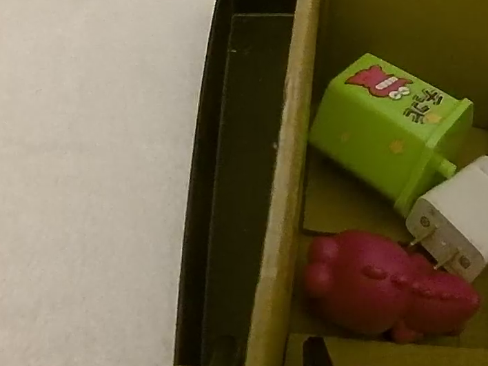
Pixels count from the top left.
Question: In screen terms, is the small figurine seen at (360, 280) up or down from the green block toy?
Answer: Down

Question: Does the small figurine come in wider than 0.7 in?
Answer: Yes

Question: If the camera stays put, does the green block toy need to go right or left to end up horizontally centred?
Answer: Left

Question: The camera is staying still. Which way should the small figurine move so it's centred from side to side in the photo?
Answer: Left

